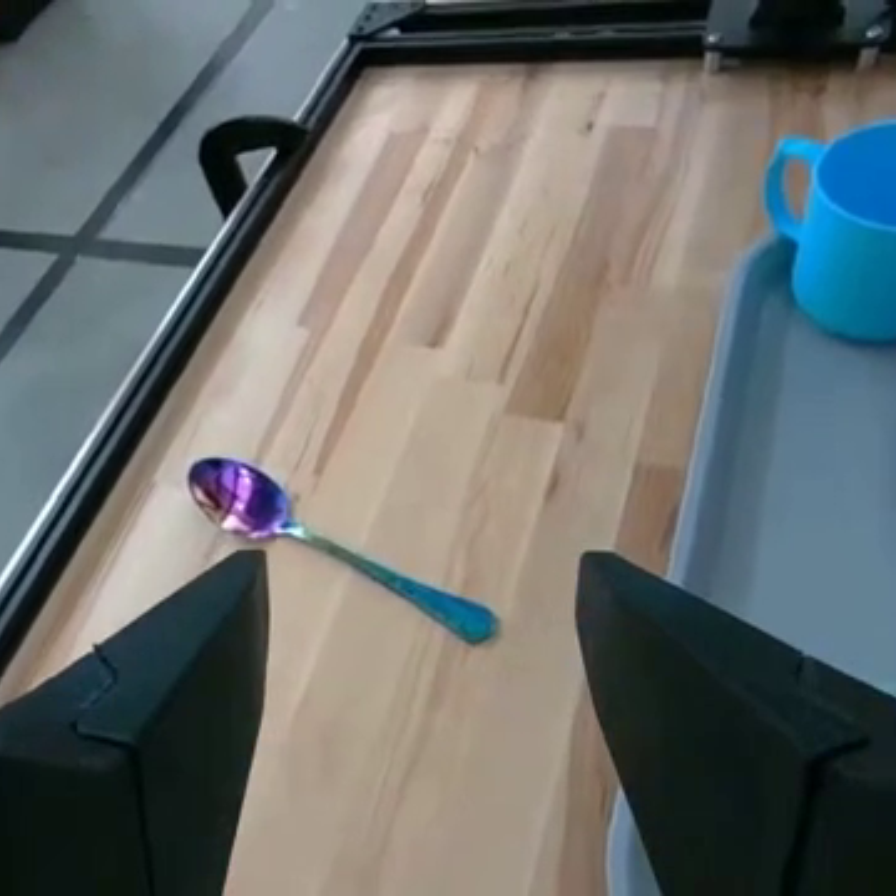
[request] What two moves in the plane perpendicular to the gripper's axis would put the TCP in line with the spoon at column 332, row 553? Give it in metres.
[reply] left 0.028, down 0.158
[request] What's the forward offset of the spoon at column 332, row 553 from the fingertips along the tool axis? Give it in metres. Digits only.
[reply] 0.323
